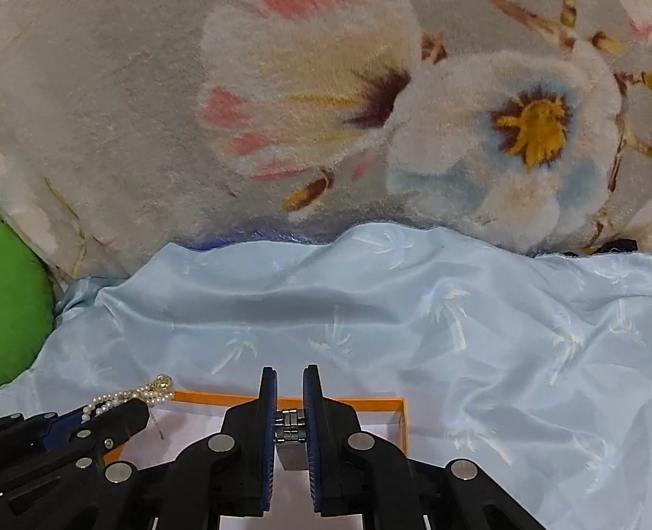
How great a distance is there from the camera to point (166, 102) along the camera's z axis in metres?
0.226

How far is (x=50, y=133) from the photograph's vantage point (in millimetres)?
237

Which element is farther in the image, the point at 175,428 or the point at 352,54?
the point at 175,428

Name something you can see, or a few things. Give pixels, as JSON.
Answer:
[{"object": "silver metal watch band", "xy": [292, 427]}]

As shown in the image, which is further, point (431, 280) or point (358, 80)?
point (431, 280)

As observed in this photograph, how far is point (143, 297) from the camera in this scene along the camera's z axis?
0.309 meters

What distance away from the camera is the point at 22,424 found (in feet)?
0.326

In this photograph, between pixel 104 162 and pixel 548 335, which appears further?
pixel 104 162

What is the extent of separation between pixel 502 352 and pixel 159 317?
31.1cm

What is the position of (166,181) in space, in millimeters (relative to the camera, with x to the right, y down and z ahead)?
(-150, -83, 287)

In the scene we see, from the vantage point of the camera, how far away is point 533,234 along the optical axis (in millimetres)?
271

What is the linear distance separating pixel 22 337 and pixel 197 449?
0.463 meters

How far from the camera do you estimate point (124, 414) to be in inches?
5.19

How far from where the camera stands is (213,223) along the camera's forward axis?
32.1 cm

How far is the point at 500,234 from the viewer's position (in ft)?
0.900

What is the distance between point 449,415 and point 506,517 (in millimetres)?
165

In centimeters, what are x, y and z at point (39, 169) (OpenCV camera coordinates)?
(-32.4, -12.3, 26.6)

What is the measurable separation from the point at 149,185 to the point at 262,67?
0.167 metres
